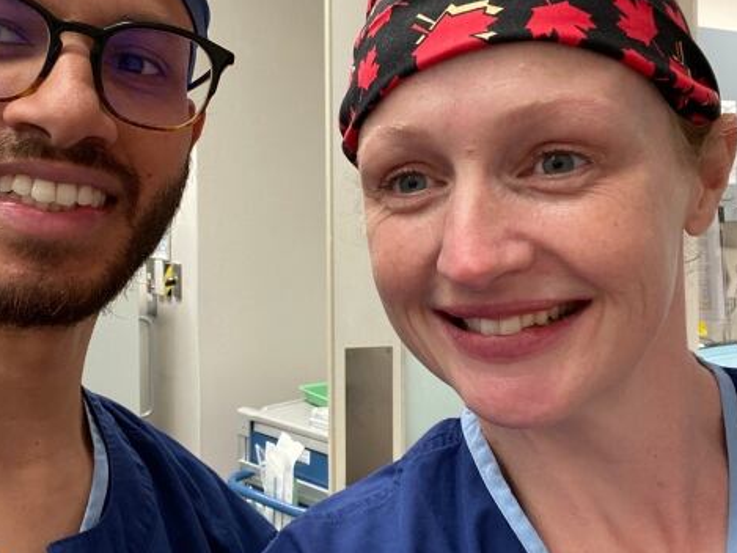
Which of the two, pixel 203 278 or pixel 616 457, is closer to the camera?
pixel 616 457

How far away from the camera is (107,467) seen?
1.07m

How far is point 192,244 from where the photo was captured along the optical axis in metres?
2.79

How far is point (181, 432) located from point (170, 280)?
22.9 inches

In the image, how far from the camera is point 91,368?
11.8 feet

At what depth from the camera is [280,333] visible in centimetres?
294

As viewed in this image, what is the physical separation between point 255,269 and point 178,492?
1.79m

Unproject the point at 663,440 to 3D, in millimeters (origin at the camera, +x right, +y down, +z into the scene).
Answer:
(295, 163, 826)

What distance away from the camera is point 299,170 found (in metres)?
2.95

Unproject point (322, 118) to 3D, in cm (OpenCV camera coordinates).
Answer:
(-17, -60, 298)

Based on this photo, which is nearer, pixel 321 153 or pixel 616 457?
pixel 616 457

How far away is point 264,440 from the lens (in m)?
2.71

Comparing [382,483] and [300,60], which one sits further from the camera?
[300,60]

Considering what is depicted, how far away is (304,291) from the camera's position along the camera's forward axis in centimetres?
299

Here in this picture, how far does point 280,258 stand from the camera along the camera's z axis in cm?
294

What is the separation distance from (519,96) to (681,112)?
18 centimetres

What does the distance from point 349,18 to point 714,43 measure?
2.23 m

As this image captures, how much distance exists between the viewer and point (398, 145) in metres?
0.73

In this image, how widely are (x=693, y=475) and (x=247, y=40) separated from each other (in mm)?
2357

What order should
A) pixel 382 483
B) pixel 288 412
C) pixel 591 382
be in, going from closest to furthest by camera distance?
pixel 591 382
pixel 382 483
pixel 288 412

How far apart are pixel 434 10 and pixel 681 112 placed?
0.82 ft

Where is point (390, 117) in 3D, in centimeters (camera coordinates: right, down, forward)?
(2, -15, 73)

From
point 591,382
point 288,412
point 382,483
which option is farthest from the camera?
point 288,412
